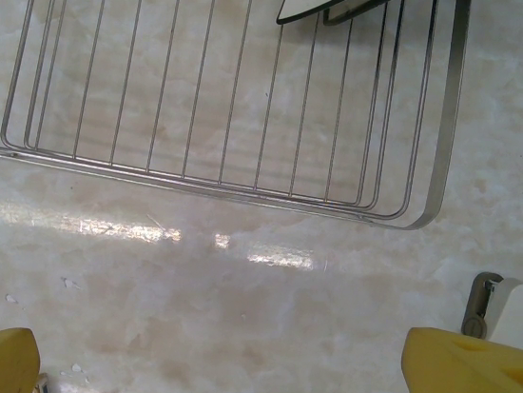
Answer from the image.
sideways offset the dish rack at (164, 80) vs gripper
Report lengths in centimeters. Left: 4.7 centimeters.
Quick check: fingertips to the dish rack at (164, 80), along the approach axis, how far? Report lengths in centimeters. 27.9 centimeters.
